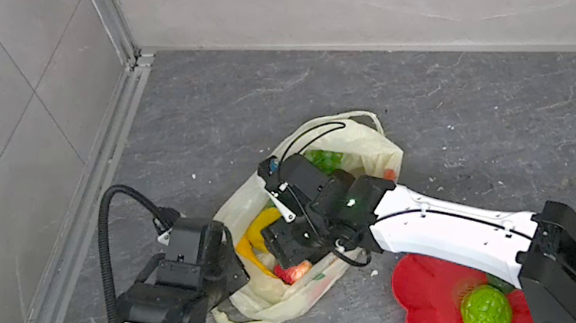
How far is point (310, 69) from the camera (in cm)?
120.2
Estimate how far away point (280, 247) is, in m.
0.777
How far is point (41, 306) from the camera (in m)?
0.926
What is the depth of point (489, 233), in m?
0.554
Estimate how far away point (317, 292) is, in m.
0.838
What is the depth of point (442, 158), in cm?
105.5
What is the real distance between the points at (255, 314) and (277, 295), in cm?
4.3
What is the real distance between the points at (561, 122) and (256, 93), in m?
0.621
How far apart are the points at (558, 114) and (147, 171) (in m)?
0.805
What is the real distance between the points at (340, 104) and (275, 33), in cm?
24.4
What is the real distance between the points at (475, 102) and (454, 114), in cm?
5.5
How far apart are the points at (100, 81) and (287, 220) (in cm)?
63.6
